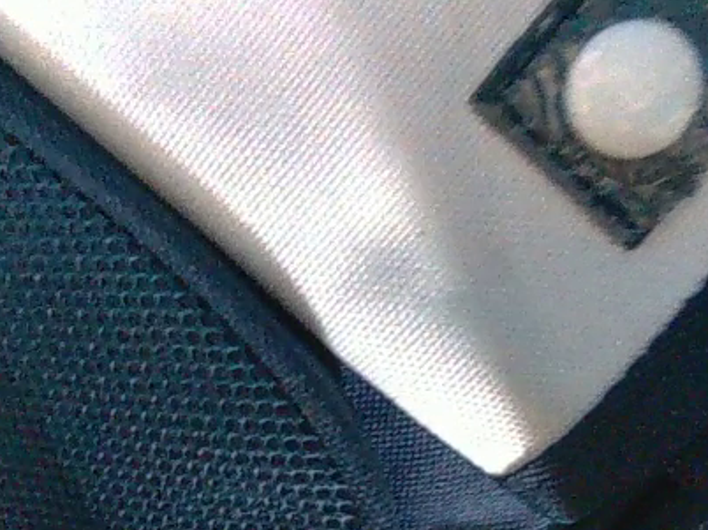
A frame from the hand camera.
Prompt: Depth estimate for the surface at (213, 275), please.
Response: Roughly 3.3 inches.

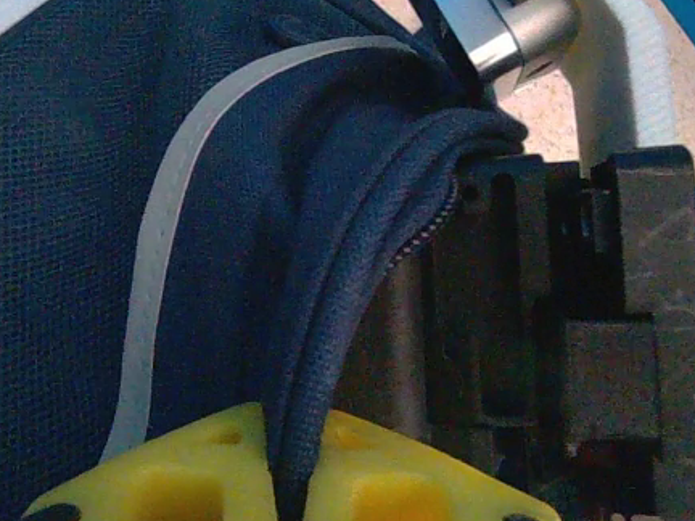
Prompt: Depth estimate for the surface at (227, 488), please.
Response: Roughly 2.8 inches.

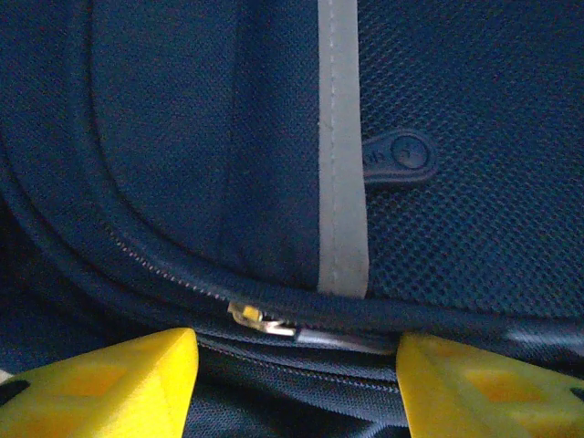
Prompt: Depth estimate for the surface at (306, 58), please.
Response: Roughly 3.7 inches.

